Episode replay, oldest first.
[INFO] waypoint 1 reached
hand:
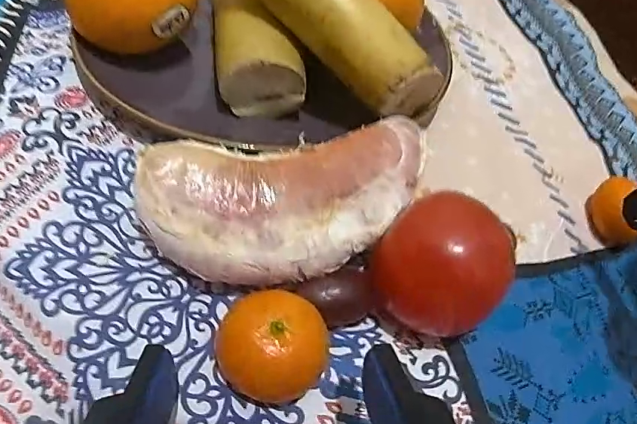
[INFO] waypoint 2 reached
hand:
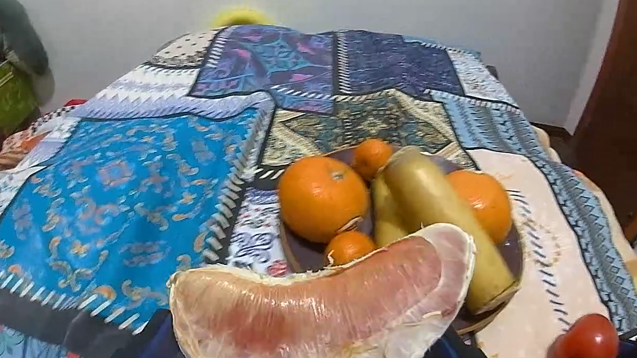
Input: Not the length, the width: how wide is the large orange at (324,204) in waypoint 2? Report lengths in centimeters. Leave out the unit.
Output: 5.9
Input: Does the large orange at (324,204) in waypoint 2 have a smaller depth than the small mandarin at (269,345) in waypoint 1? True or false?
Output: false
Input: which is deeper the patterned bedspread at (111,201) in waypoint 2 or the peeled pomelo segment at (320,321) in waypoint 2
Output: patterned bedspread
